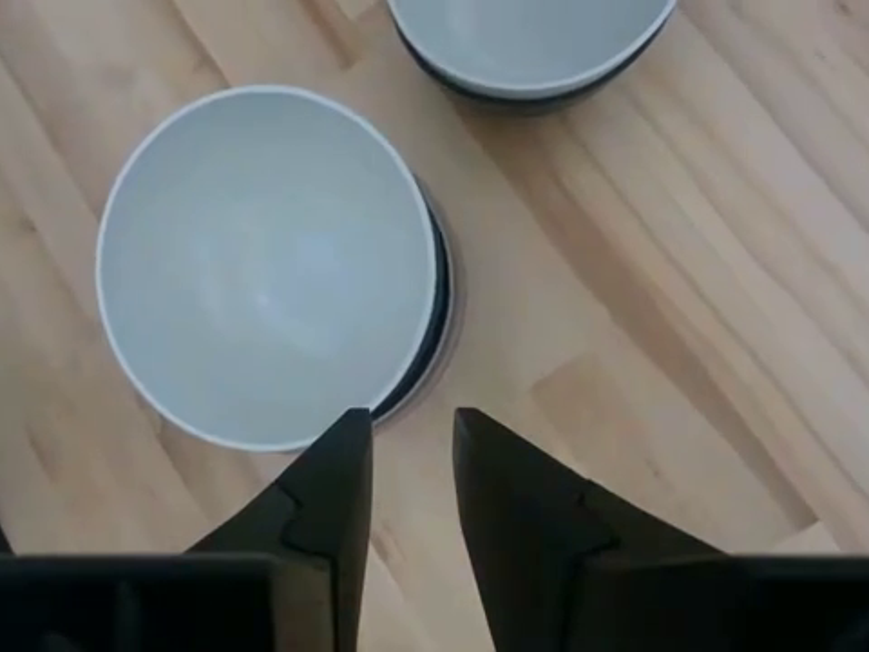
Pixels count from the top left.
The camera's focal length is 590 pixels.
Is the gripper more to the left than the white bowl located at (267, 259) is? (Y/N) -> N.
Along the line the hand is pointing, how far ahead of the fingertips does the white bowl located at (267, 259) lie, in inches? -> 7.2 in.
